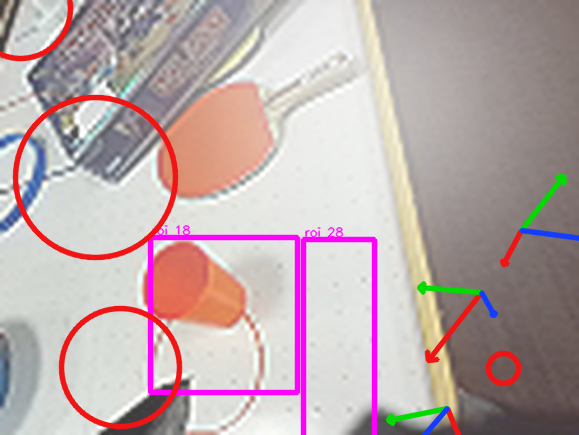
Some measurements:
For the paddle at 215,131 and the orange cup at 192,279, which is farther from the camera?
the paddle
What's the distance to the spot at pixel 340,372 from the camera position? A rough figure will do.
344 mm
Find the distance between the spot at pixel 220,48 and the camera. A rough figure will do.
526 mm
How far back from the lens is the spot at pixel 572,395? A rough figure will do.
891 mm
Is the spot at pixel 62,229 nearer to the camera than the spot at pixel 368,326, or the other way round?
the spot at pixel 368,326
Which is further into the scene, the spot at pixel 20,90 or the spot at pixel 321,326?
the spot at pixel 20,90
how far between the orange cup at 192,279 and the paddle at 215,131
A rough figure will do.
196 mm
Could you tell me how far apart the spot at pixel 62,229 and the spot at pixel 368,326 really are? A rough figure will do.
447 mm
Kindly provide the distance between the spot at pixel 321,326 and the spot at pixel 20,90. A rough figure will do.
788 mm
